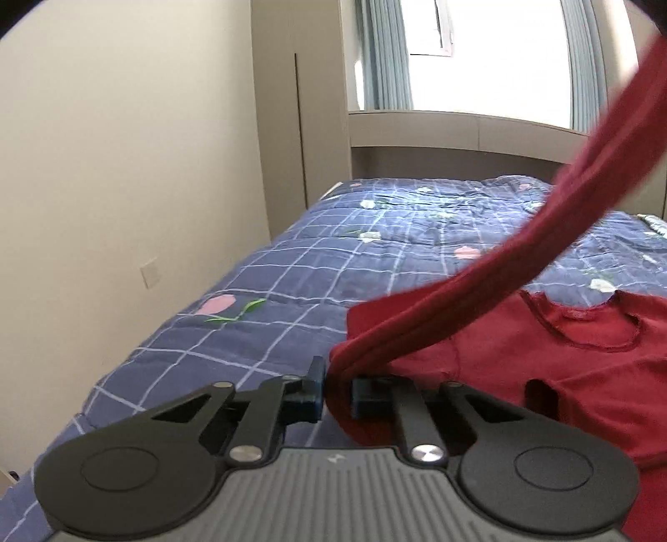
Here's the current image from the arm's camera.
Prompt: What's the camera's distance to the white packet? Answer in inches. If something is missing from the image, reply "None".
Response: None

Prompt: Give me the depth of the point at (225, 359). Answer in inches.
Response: roughly 9.6 inches

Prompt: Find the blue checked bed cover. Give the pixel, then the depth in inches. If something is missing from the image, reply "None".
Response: (292, 271), 15.9 inches

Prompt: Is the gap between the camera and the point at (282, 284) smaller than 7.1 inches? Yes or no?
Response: no

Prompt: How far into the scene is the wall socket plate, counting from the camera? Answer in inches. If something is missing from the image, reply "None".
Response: roughly 40.4 inches

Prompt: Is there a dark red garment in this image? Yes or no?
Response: yes

